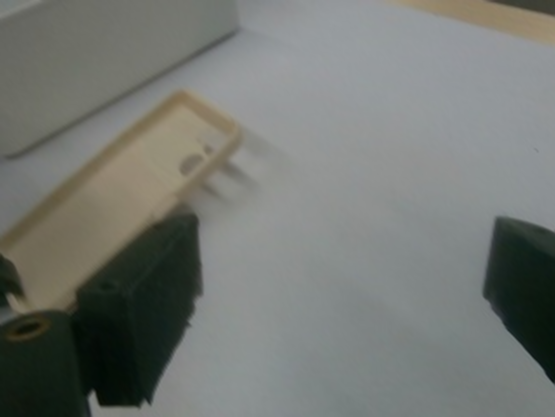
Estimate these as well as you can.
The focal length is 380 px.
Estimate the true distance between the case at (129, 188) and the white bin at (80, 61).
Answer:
About 123 millimetres.
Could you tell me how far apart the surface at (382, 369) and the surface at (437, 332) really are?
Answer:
Around 34 millimetres, point to point.
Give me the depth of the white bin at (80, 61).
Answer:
Around 318 millimetres.
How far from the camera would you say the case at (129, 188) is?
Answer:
The camera is 279 millimetres from the case at (129, 188).
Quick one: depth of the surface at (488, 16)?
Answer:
That's 392 millimetres.
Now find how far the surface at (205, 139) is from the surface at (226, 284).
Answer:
roughly 122 millimetres
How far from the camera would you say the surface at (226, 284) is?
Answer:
I'd estimate 221 millimetres.
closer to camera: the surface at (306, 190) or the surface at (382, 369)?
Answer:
The surface at (382, 369) is closer to the camera.
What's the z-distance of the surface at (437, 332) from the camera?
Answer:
About 183 millimetres.
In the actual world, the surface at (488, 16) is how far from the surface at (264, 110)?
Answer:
Somewhere around 283 millimetres.
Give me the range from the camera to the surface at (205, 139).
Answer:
Its depth is about 292 millimetres.
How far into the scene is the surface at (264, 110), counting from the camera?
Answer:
Its depth is about 315 millimetres.
